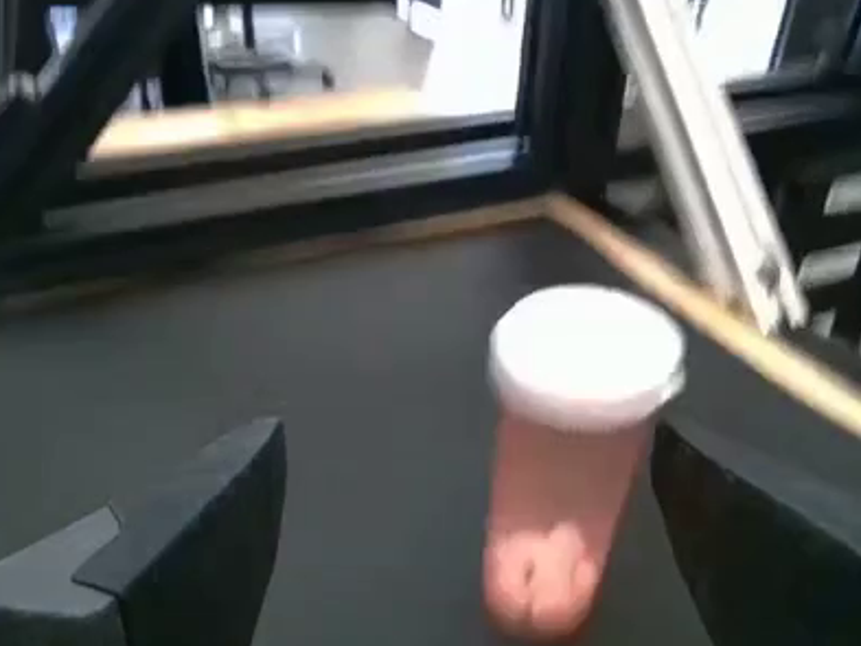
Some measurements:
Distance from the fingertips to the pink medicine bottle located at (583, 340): 0.03 m.
